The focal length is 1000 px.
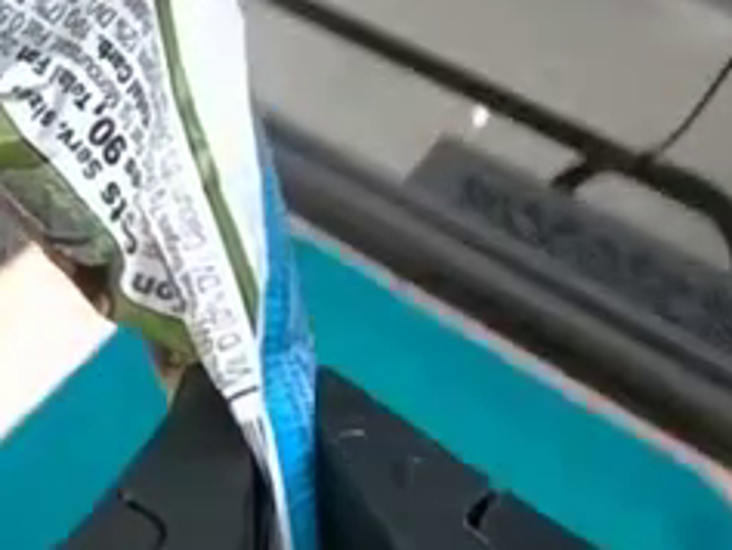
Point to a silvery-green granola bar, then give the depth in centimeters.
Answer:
(60, 13), 9.3 centimeters

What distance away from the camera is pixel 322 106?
1657mm

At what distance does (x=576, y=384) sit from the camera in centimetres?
29.7

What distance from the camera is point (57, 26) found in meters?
0.09

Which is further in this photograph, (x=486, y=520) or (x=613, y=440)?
(x=613, y=440)

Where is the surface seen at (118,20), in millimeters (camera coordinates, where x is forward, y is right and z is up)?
(94, -24, 25)

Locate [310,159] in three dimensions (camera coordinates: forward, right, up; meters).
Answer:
(0.314, -0.018, 0.036)

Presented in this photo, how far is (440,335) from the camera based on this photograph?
221 millimetres

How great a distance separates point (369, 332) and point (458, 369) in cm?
2.1

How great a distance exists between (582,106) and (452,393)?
159.9cm

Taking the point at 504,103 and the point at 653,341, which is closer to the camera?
the point at 653,341

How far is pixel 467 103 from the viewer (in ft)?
5.65

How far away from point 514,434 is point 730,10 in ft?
6.52

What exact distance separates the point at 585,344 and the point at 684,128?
1.58 m

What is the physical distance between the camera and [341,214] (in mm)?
304

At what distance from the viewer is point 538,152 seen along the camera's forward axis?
1.66 metres

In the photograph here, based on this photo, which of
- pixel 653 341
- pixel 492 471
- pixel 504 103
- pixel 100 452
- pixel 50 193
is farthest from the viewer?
pixel 504 103

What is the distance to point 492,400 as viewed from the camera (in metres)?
0.22
